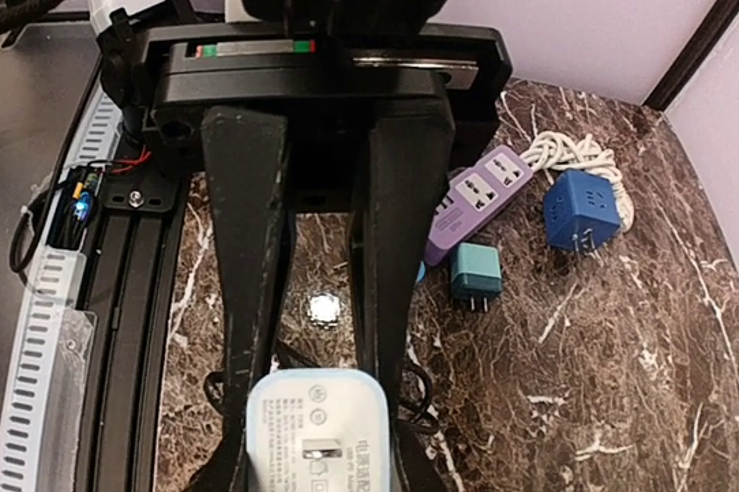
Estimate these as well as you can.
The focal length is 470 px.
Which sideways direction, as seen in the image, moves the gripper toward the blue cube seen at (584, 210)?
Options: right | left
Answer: right
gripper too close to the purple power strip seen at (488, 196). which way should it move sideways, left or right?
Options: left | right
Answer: left
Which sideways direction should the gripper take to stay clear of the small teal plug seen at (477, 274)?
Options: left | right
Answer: left
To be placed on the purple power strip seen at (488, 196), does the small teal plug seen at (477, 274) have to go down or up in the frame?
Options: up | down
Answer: up
